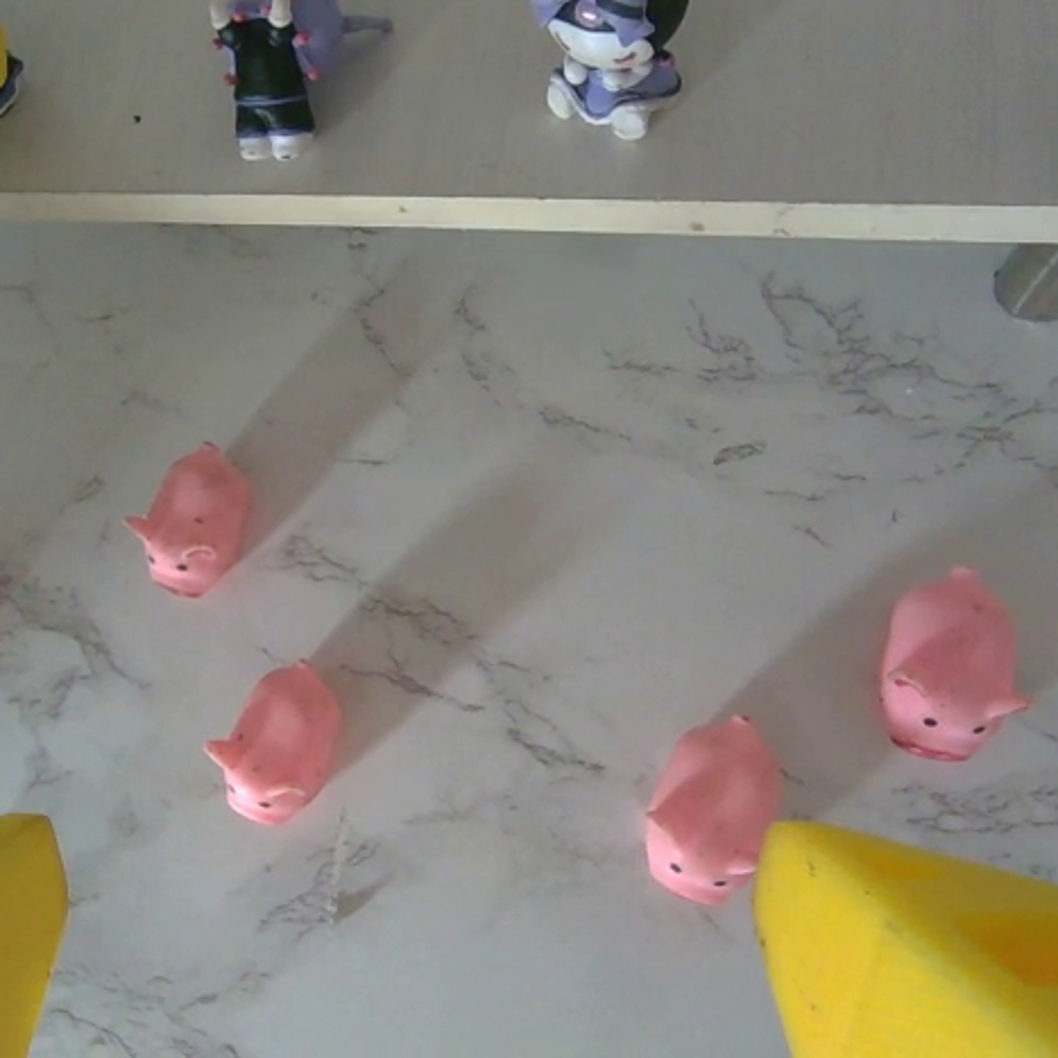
Q: To centre the dark purple plastic figurine located at x=279, y=21 in the shot, which way should the camera pan, left or right?
A: left
Q: Would rotating the camera to the right push the small pink pig toy located at x=275, y=757 further from the centre of view?
A: yes
Q: Sorting the image centre and the small pink pig toy located at x=275, y=757 by x ascending, which comes first, the centre or the object?
A: the object
